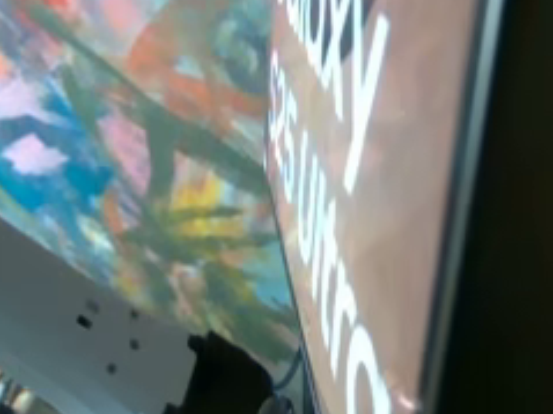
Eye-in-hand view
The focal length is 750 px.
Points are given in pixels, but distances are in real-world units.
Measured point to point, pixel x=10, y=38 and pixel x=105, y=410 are 89.7 centimeters apart.
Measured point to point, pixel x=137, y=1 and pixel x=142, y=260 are 66.0 centimeters apart.
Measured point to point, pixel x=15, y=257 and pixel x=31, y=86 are 91.1 centimeters apart.
